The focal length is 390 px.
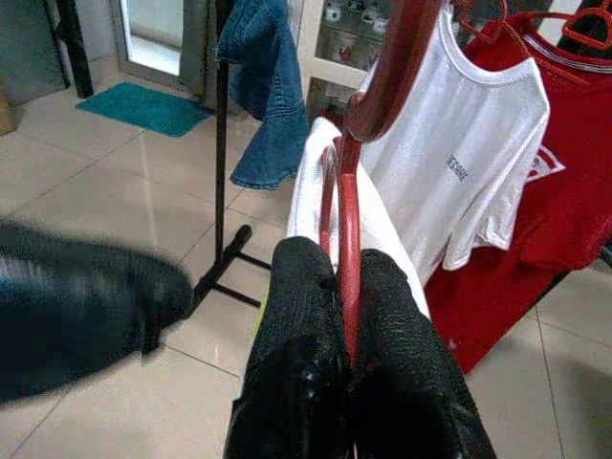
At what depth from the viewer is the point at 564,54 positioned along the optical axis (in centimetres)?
54.1

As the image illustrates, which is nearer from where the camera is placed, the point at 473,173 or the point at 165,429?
the point at 473,173

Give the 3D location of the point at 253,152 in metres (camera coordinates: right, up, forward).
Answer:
(-0.083, 0.122, 0.636)

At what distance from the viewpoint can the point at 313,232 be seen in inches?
4.51

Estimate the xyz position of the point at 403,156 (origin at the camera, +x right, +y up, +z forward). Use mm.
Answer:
(181, 128, 704)

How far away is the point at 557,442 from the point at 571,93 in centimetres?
82.4

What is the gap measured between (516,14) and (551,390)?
92.4 cm

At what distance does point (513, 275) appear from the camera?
0.672m

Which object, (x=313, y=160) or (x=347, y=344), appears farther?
(x=313, y=160)

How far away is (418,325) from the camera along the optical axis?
65 mm

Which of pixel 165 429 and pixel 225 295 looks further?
pixel 225 295

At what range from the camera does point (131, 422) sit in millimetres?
826

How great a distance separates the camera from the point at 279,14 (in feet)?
1.861

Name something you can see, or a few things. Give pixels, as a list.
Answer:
- red hanger [350, 206]

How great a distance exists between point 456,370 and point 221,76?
2.561 ft

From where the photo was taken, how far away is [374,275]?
77mm

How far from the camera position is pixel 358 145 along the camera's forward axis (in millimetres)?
86

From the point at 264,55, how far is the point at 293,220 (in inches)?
22.25
